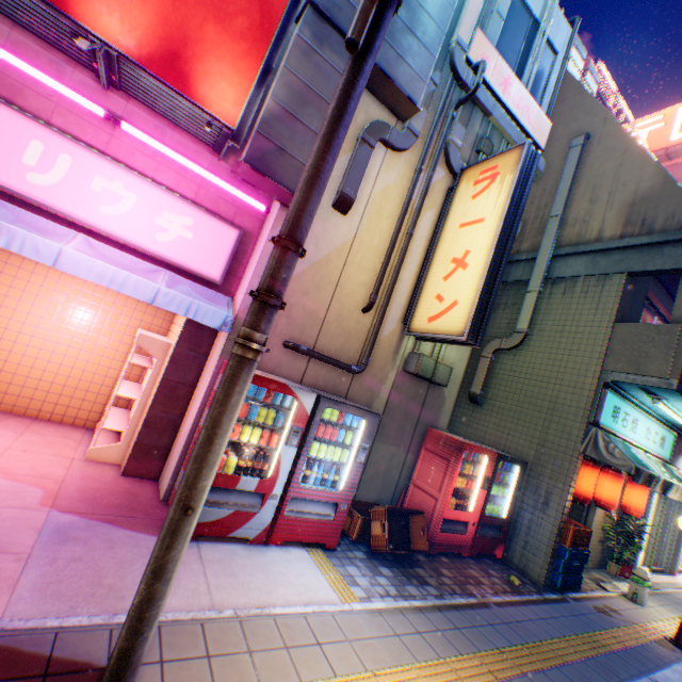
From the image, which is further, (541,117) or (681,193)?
(541,117)

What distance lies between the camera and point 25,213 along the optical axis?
3.99m

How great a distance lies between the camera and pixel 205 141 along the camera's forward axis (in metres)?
4.96

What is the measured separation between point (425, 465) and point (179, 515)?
17.7 feet

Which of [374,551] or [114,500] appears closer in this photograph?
[114,500]

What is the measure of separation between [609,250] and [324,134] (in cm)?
791

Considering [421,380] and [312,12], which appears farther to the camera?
[421,380]

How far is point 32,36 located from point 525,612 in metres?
10.2

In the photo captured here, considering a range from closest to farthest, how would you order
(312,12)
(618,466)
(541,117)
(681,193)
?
(312,12)
(618,466)
(681,193)
(541,117)

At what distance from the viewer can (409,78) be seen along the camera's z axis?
18.3ft

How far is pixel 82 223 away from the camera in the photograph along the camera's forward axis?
14.1 ft

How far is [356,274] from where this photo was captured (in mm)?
5914

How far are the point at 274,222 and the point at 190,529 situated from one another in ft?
13.6

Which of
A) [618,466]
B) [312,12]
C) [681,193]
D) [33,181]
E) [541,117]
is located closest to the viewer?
[33,181]

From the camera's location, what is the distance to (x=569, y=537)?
264 inches

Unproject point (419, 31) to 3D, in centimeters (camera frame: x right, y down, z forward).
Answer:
(129, -509, 560)

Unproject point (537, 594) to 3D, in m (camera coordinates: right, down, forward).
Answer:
(3.51, 4.52, 6.09)

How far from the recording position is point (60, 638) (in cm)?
238

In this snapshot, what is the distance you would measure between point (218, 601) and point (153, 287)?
354cm

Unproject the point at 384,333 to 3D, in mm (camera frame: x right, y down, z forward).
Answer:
(800, -148, 6320)

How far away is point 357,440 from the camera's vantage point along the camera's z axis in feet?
16.8

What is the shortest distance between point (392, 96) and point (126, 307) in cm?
598

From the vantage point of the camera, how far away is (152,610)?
221 centimetres
